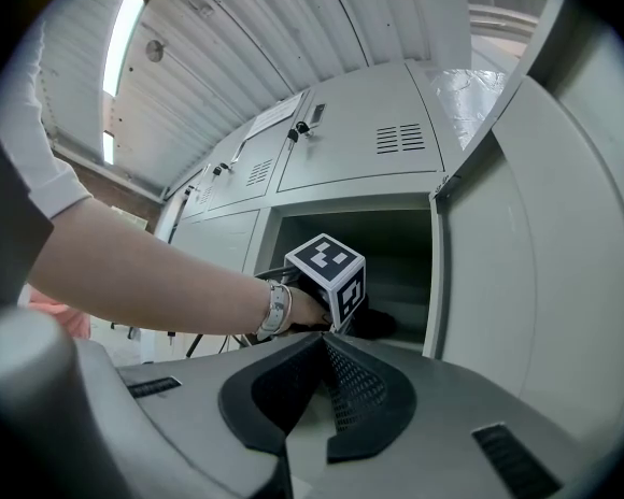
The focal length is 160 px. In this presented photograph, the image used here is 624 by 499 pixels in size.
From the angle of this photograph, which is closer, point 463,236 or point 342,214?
point 463,236

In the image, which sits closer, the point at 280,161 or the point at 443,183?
the point at 443,183

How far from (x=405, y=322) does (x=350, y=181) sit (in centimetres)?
46.0

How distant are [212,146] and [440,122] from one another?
9.457 feet

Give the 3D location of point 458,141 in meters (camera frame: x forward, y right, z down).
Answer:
(0.140, 0.189, -0.142)

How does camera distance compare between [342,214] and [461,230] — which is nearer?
[461,230]

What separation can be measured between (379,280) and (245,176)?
505 mm

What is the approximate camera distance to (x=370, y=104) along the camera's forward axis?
0.237m

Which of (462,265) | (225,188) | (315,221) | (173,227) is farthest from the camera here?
(173,227)

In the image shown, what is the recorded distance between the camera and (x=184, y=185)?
2.818 m

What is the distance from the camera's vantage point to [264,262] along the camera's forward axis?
264mm

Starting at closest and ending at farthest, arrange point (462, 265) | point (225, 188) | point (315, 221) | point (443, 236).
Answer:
point (462, 265), point (443, 236), point (315, 221), point (225, 188)

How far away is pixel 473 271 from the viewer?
0.091 m

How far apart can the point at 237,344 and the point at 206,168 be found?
752 mm

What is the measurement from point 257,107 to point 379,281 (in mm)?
2041

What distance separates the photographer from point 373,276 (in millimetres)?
530

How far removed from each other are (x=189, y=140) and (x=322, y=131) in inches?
112.22

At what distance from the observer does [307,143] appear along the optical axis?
0.286 metres

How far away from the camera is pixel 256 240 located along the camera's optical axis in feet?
0.887

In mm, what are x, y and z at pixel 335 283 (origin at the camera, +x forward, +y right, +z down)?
(146, 21, 31)

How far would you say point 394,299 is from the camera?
474 mm

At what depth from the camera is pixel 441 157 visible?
0.492 ft

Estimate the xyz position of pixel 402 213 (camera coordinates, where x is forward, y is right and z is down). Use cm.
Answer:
(21.8, 13.5, -5.4)
